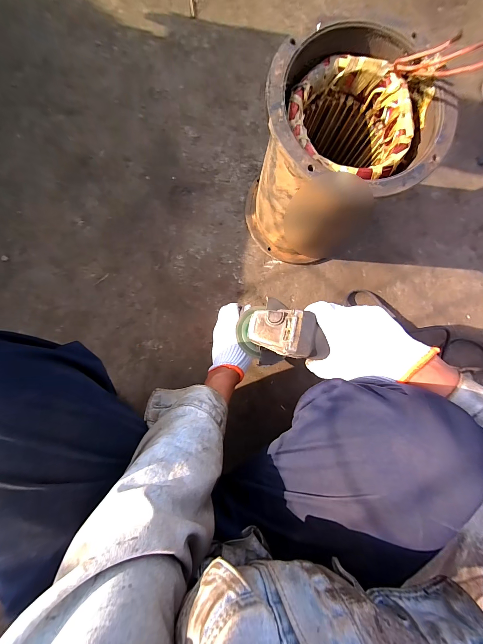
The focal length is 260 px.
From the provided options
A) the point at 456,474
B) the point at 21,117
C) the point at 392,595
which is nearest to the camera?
the point at 456,474

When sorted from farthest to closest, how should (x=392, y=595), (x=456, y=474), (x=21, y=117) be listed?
(x=21, y=117) > (x=392, y=595) > (x=456, y=474)

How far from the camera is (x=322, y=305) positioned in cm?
37.4

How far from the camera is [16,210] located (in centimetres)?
55.1

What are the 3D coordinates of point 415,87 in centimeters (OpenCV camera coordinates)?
(24.4, -33.0, 37.1)

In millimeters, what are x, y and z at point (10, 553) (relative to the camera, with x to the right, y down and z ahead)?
(-197, 197, 224)

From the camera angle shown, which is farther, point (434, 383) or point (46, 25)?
point (46, 25)

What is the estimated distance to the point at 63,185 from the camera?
1.885 ft

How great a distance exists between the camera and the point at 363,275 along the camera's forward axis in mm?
652

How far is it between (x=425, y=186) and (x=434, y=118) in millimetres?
390

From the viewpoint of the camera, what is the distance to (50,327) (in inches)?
21.62

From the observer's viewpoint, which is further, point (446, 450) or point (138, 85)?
point (138, 85)

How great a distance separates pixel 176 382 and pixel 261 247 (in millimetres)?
371

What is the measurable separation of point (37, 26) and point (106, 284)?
23.04 inches

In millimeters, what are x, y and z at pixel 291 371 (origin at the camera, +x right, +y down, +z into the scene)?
(117, 113, 610)

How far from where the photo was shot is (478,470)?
21.1 centimetres

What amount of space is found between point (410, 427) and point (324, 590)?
0.139 meters

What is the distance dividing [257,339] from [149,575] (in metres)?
0.264

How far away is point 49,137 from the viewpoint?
573 mm

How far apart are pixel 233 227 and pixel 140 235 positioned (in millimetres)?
213

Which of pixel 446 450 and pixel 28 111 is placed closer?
pixel 446 450

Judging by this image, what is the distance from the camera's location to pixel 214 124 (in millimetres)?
632

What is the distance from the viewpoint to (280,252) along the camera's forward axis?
2.019 ft
